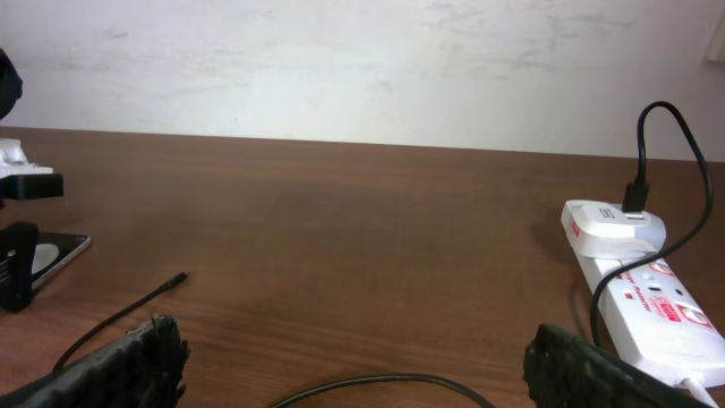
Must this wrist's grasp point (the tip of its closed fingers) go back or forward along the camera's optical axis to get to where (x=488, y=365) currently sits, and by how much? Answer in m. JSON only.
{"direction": "forward", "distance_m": 0.173}

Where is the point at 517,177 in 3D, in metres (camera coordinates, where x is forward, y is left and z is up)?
(0.516, -0.222, 0.036)

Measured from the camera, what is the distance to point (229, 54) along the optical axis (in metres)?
0.596

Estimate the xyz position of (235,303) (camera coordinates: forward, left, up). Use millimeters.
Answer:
(326, 110, -89)

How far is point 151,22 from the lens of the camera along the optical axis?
0.590 m

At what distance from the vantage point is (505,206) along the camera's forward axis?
0.450 m

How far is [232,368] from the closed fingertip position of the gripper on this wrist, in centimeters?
21.7

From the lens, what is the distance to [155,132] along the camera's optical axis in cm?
69.8

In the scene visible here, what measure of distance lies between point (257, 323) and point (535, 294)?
0.244 metres

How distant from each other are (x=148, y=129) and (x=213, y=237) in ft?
1.361

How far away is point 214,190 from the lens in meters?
0.505

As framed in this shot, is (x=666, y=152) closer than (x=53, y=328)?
No

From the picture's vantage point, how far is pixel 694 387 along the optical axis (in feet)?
0.771

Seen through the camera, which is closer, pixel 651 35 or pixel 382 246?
pixel 382 246

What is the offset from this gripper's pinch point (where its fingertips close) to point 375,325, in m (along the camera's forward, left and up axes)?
(0.207, -0.013, -0.066)

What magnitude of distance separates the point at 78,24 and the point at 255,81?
31.5 cm

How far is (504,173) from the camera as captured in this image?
527 mm

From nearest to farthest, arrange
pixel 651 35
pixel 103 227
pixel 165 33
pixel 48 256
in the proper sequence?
pixel 48 256
pixel 103 227
pixel 651 35
pixel 165 33

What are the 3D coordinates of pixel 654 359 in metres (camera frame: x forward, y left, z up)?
(0.244, -0.198, -0.105)

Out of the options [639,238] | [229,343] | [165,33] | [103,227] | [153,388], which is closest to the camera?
[153,388]

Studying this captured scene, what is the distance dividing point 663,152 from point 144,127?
2.904ft

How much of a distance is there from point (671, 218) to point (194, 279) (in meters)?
0.530

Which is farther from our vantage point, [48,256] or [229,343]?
[48,256]

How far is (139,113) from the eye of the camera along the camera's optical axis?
68.3 centimetres

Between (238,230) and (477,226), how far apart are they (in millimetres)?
273

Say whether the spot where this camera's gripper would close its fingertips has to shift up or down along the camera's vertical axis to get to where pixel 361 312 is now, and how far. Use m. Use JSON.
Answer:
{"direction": "down", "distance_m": 0.058}

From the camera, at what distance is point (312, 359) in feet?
0.904
